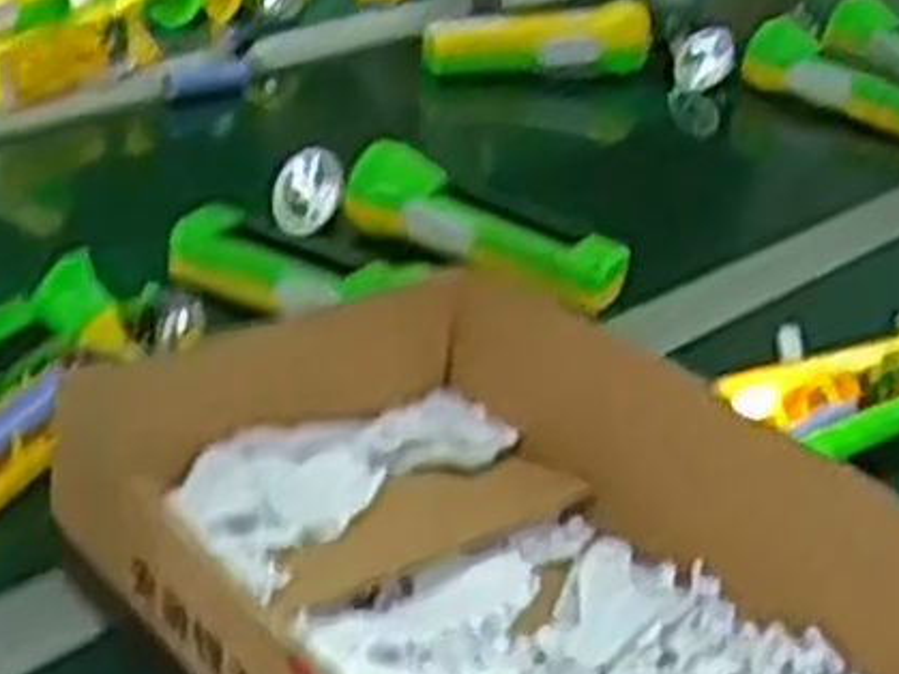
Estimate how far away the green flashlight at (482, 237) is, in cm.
94.9
